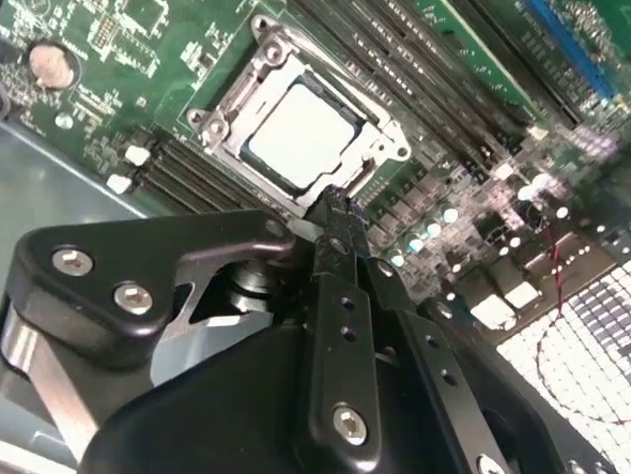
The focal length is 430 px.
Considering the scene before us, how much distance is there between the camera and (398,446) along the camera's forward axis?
0.232 ft

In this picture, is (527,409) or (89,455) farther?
(527,409)

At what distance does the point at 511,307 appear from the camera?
0.809 feet

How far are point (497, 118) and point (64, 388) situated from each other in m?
0.219

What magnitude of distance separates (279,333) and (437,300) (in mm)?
55

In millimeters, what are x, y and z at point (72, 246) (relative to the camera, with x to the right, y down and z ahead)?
(-42, 2, 71)

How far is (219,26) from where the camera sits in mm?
195

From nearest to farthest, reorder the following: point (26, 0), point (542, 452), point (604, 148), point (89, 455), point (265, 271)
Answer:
point (89, 455), point (542, 452), point (265, 271), point (26, 0), point (604, 148)

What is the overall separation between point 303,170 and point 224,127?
0.046 meters

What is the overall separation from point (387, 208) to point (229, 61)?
114 mm

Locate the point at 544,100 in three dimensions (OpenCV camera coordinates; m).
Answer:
(0.112, -0.067, 0.208)

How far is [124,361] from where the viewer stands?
0.221 feet

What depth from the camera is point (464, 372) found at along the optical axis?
0.335 ft

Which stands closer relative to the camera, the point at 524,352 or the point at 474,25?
the point at 474,25

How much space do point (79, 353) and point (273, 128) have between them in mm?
163

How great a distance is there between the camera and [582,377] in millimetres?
205

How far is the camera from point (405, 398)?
82 mm

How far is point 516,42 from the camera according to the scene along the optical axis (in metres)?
0.195

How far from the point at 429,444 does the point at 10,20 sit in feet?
0.798

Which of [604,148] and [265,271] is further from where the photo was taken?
[604,148]

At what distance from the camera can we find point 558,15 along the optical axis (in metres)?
0.182

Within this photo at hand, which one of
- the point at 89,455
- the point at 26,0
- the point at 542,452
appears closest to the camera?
the point at 89,455

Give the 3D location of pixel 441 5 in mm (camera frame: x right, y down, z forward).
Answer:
(49, -90, 165)
